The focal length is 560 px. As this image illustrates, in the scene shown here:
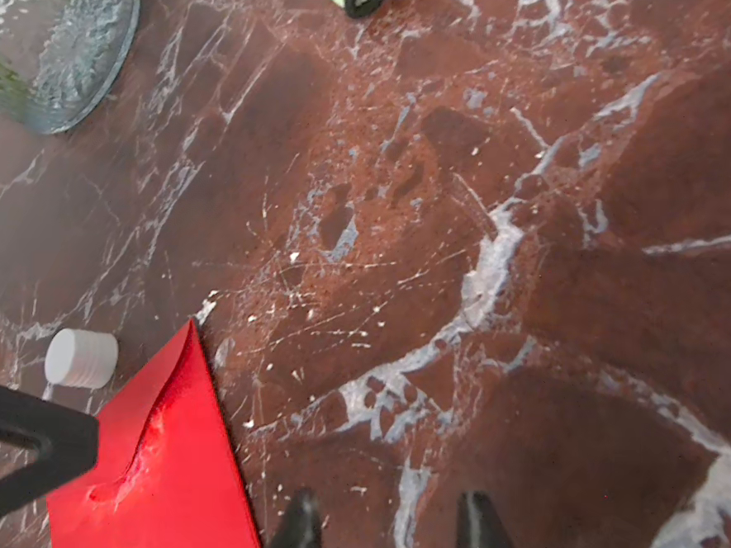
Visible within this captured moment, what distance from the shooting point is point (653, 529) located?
144mm

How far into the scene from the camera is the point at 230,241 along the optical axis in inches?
10.08

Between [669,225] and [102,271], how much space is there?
0.274 meters

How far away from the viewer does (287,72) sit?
10.24 inches

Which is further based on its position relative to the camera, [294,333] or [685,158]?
[294,333]

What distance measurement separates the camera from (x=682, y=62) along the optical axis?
0.522 ft

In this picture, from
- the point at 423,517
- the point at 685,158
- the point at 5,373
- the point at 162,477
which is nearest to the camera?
the point at 685,158

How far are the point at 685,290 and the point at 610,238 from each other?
0.024 metres

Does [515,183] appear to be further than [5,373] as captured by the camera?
No

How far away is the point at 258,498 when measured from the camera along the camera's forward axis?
214 mm

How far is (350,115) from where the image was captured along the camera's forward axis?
0.757 feet

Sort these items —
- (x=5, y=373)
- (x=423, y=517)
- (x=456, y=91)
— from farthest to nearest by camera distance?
(x=5, y=373)
(x=456, y=91)
(x=423, y=517)

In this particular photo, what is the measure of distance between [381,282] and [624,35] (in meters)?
0.113

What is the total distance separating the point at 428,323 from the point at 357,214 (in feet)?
0.170

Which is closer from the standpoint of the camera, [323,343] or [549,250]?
[549,250]

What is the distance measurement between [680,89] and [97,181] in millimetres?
307

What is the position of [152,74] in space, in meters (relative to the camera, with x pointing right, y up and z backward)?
(-0.127, 0.113, -0.327)

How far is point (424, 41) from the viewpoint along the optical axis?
21.7 cm

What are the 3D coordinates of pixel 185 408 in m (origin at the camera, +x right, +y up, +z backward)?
(-0.073, -0.049, -0.240)

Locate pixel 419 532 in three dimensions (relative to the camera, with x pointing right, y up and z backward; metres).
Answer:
(0.017, -0.071, -0.178)

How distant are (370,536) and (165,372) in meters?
0.114

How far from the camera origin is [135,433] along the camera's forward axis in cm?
25.0

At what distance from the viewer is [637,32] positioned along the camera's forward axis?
168mm
